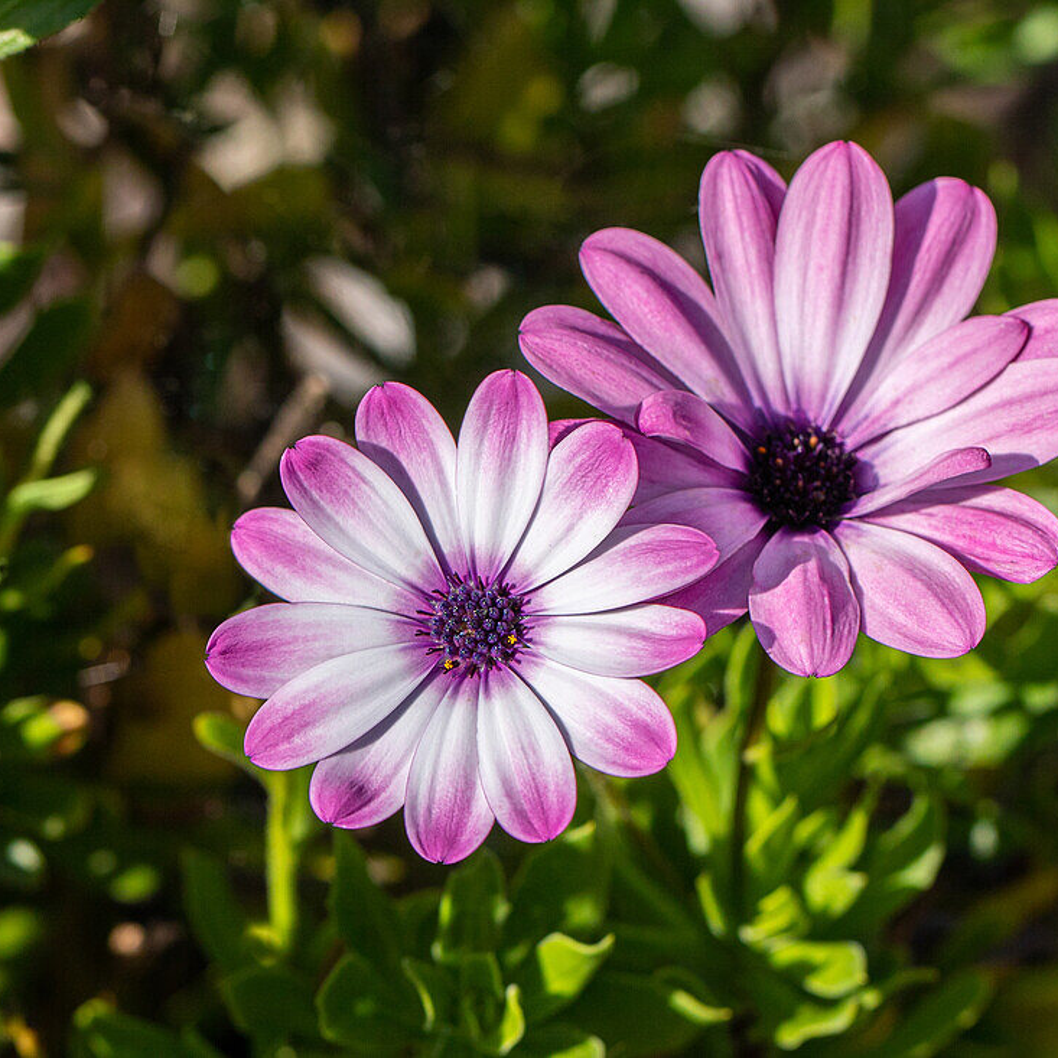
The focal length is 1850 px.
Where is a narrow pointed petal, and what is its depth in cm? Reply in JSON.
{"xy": [832, 274], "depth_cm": 19.8}
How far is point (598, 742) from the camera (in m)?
0.180
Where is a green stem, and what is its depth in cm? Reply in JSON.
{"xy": [745, 778], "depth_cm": 22.8}
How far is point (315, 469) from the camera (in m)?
0.182
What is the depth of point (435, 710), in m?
0.187
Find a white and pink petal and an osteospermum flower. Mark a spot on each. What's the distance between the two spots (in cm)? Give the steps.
White and pink petal: at (985, 530), depth ≈ 18.3 cm
Osteospermum flower: at (834, 400), depth ≈ 20.3 cm
Difference across the image ≈ 1.8 cm
Depth difference = 20.3 - 18.3 = 2.0 cm
Total distance = √(difference across the image² + depth difference²) = √(1.8² + 2.0²) = 2.7 cm
